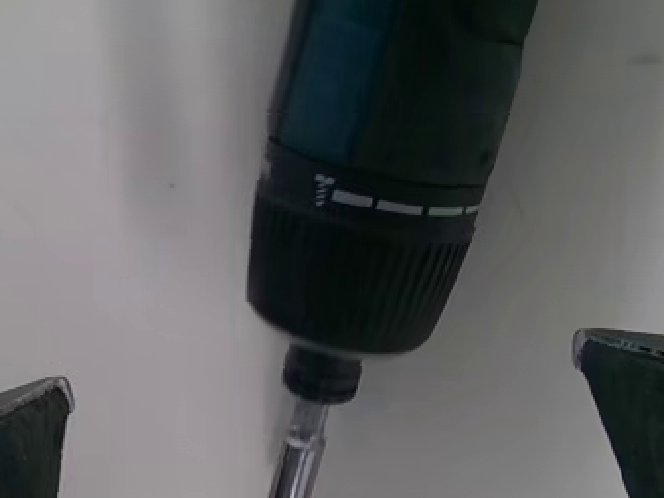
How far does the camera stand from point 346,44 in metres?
0.128

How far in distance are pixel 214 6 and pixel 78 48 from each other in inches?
1.40

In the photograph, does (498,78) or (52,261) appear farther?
(52,261)

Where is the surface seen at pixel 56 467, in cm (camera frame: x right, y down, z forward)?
(-3.6, 2.8, 9.5)

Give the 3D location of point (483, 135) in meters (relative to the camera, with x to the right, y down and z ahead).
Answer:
(0.025, -0.018, 0.135)

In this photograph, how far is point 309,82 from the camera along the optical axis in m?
0.132

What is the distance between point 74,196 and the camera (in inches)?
7.46

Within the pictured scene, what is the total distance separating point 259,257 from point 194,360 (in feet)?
0.183

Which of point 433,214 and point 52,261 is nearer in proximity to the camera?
point 433,214

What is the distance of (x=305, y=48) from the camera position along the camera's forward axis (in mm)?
132

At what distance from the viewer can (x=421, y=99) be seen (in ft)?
0.420

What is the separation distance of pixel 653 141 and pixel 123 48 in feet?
0.371

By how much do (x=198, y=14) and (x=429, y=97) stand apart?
2.70 inches

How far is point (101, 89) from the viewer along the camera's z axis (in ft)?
0.596

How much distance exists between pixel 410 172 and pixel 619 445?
0.178 feet

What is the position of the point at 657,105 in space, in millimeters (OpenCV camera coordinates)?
(60, -26, 155)

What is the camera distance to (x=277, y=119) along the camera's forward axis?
13.9cm

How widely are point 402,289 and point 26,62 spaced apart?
0.363 ft

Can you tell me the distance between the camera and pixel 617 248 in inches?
6.33

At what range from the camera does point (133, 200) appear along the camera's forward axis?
0.610ft
